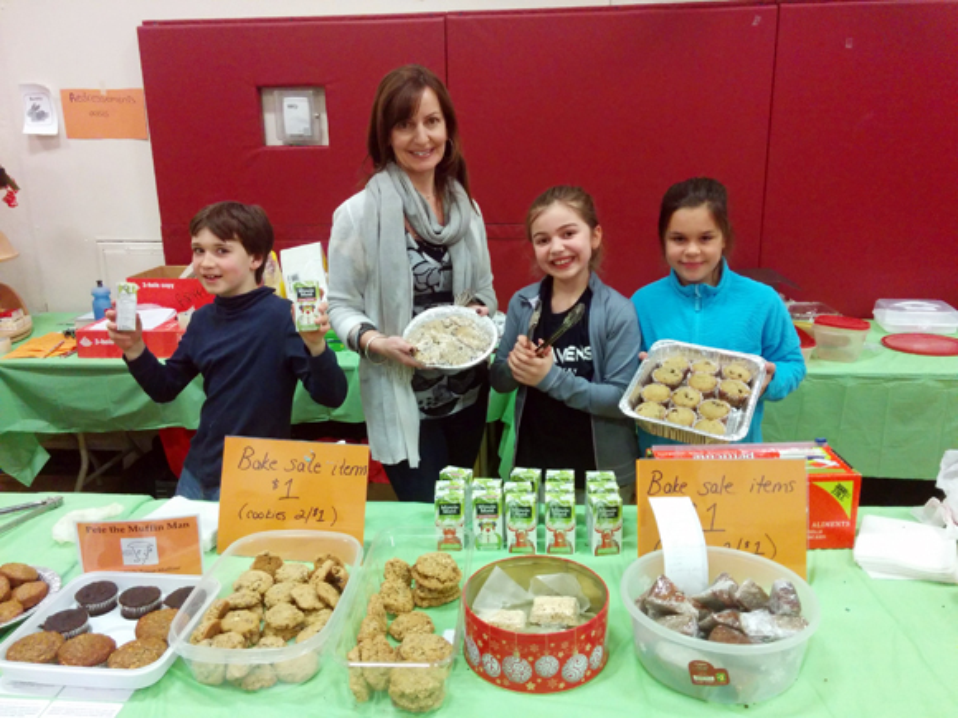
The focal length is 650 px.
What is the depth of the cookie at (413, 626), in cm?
104.5
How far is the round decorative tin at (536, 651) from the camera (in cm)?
94.9
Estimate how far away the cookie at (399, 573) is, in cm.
116.5
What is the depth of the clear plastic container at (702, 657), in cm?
92.6
